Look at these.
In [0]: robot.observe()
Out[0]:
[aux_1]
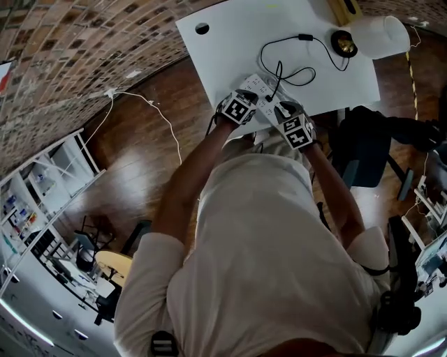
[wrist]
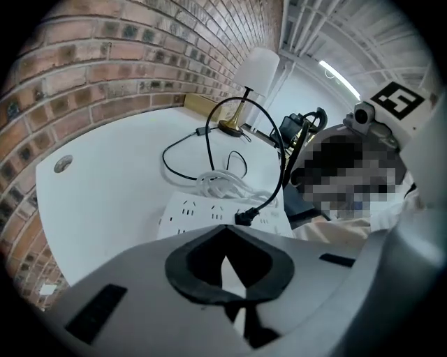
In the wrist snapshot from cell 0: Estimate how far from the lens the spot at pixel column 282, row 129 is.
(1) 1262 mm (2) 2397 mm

(2) 2397 mm

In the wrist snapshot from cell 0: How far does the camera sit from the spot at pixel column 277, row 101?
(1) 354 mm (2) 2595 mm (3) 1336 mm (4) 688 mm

(2) 2595 mm

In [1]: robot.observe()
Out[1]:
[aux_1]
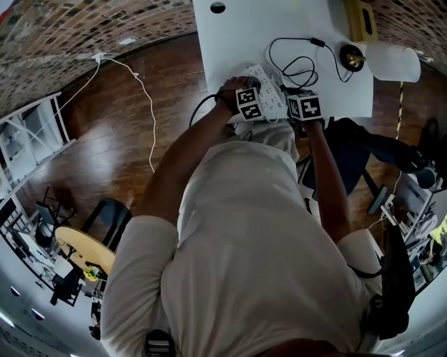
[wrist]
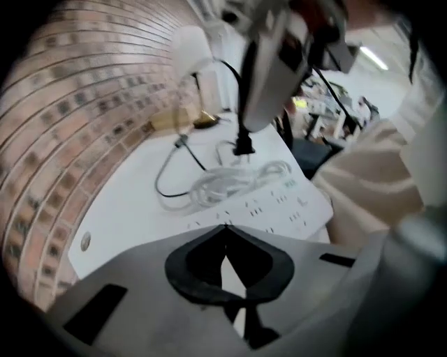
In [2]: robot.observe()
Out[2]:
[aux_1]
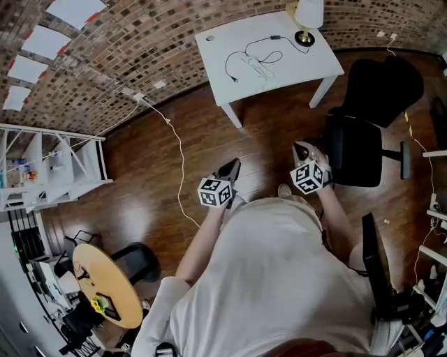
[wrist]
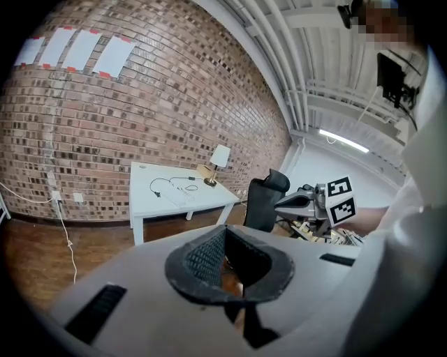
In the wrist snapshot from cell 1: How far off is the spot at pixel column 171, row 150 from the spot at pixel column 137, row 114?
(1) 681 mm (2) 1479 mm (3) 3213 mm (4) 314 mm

(4) 314 mm

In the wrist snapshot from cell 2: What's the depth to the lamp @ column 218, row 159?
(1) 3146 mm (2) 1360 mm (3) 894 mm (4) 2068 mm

(3) 894 mm

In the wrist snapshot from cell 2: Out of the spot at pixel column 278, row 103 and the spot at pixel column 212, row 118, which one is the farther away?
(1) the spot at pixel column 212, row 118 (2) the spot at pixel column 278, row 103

(2) the spot at pixel column 278, row 103

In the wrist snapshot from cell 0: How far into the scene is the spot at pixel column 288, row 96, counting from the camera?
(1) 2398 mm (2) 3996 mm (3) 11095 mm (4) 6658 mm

(1) 2398 mm

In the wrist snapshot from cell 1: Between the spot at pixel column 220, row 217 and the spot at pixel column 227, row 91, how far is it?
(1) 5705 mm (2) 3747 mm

(2) 3747 mm

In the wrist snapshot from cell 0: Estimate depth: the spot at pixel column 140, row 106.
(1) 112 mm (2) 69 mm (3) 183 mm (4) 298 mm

(4) 298 mm

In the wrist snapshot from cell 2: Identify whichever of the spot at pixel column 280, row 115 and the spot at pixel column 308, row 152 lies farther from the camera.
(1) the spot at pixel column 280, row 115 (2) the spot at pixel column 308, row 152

(2) the spot at pixel column 308, row 152

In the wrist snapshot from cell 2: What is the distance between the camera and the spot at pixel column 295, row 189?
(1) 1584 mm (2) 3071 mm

(2) 3071 mm

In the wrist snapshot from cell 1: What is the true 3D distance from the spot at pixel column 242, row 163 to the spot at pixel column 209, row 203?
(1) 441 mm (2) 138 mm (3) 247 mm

(2) 138 mm

